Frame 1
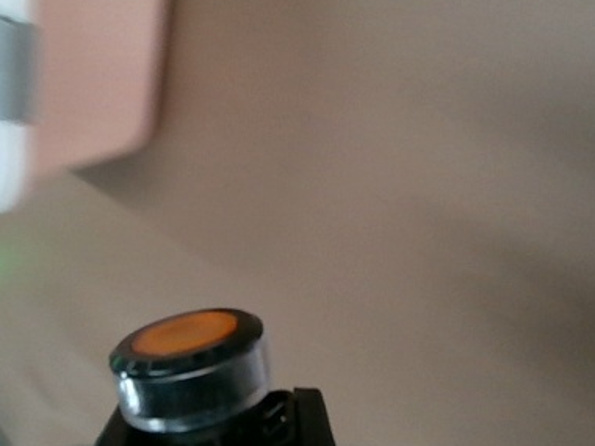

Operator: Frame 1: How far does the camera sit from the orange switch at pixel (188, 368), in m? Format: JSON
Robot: {"result_m": 0.126}
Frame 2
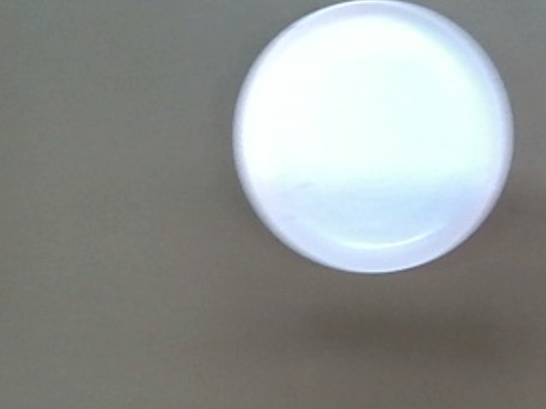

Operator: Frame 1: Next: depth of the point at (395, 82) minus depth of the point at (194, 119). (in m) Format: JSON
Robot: {"result_m": -0.113}
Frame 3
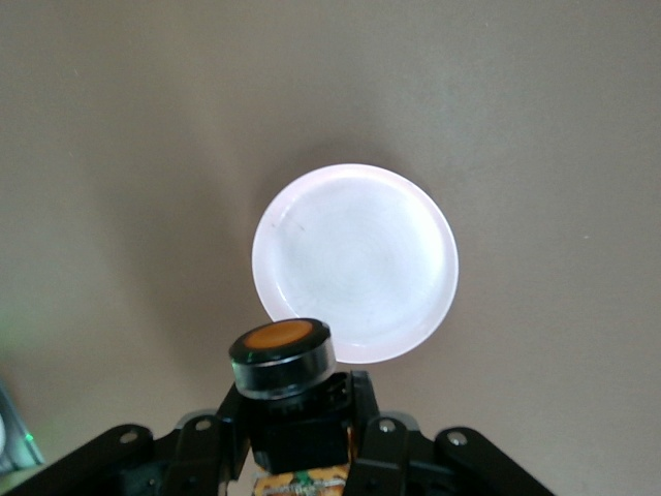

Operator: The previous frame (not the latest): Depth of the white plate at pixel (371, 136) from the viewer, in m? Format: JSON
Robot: {"result_m": 0.518}
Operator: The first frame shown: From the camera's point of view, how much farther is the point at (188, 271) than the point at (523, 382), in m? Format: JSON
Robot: {"result_m": 0.164}
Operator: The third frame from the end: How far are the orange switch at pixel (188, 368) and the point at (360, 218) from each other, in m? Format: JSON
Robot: {"result_m": 0.299}
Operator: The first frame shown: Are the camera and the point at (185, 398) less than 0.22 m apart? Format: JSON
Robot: {"result": true}
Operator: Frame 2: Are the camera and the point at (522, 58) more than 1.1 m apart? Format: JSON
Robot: {"result": false}
